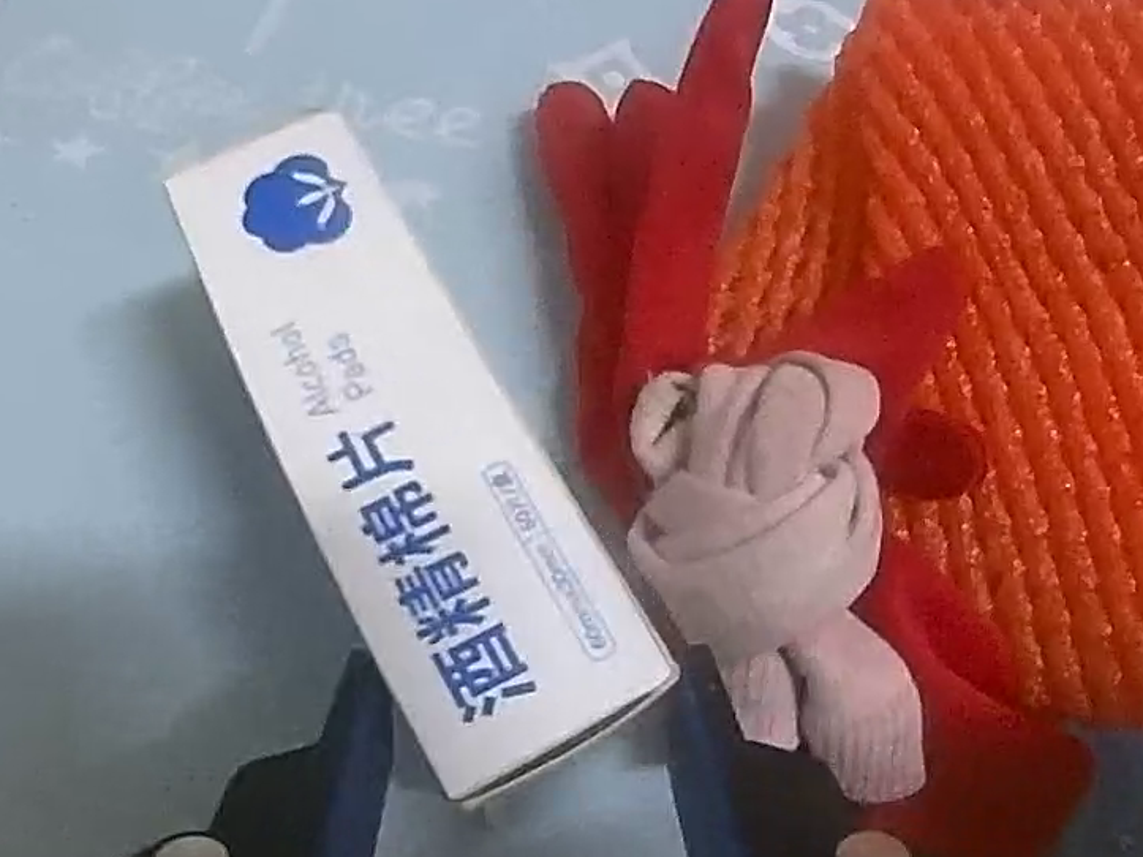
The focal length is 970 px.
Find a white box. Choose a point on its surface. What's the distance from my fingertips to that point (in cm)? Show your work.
Where the fingertips would meet: pixel (526, 677), depth ~ 13.1 cm
White box: pixel (497, 615), depth ~ 11.5 cm
Ahead = object depth - fingertip depth = 11.5 - 13.1 = -1.6 cm
Right of the fingertips ~ -0.4 cm
Down from the fingertips ~ -1.2 cm
Total distance = sqrt(ahead**2 + right**2 + down**2) = sqrt((-1.6)**2 + (-0.4)**2 + (-1.2)**2) = 2.0 cm
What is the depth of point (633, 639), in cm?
11.4
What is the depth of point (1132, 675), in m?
0.135
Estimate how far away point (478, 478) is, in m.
0.122
